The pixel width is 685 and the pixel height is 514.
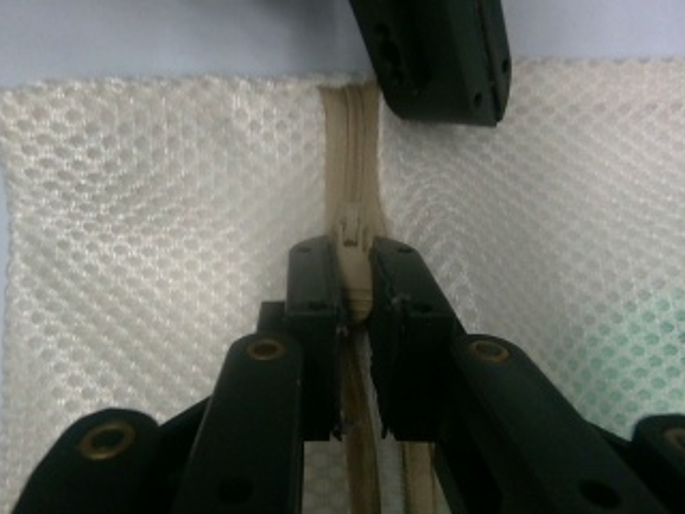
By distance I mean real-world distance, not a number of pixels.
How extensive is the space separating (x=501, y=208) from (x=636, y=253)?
0.04m

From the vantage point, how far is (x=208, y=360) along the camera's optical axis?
0.11m

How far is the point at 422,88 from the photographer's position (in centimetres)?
10.0

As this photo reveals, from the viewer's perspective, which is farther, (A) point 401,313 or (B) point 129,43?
(B) point 129,43

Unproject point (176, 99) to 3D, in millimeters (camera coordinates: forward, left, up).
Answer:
(113, 41, 39)

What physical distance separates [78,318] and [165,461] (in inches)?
2.49

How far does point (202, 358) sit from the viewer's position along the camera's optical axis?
0.357 ft

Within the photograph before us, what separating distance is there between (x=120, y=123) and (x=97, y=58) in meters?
0.02

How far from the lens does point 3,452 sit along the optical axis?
102 mm

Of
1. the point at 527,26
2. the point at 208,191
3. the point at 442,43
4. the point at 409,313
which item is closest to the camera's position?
the point at 409,313

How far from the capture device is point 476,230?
0.12m

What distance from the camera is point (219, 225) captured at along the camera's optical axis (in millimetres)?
113

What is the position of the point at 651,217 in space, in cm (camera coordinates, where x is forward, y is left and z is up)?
(12.6, -7.9, 1.0)

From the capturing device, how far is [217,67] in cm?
12.0

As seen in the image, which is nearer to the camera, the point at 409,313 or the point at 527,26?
the point at 409,313

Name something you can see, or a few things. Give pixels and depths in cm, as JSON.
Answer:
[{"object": "beige zipper", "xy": [354, 140], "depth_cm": 10.4}, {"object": "zipper slider", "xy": [354, 228], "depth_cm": 10.0}]

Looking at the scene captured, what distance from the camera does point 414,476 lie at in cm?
9.1

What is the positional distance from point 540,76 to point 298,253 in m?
0.09
